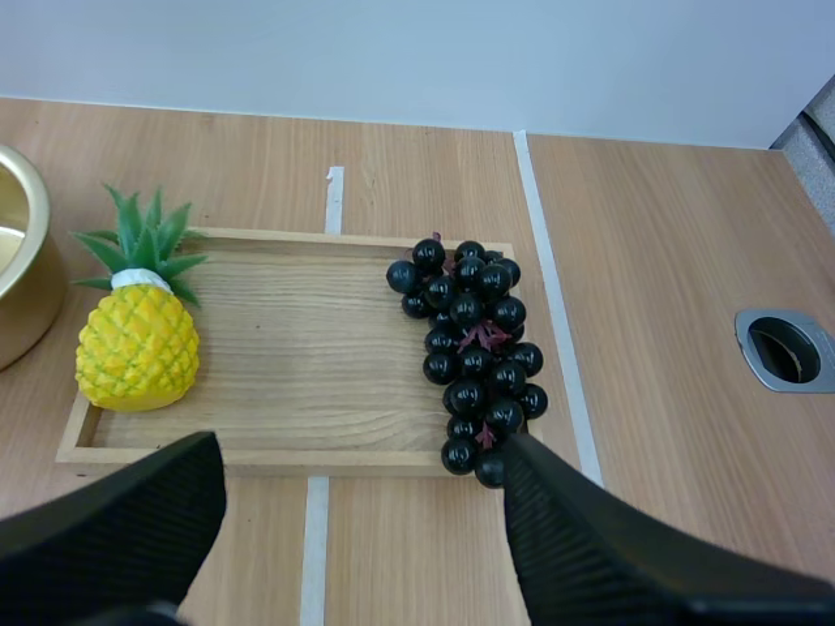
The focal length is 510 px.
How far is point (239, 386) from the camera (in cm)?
30.3
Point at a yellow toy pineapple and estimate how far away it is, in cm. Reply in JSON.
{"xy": [137, 361], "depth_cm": 24.7}
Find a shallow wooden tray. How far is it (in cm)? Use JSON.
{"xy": [311, 387], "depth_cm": 30.8}
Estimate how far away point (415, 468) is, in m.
0.28
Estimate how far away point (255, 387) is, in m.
0.30
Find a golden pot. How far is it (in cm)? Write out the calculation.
Position in the image: (33, 279)
Opposite edges: (33, 166), (33, 344)
Apparent span = 344 - 166 = 178 px
Real span ~ 10.5 cm
Distance from the camera = focal length * real span / apparent span = 510 * 10.5 / 178 = 30.1 cm
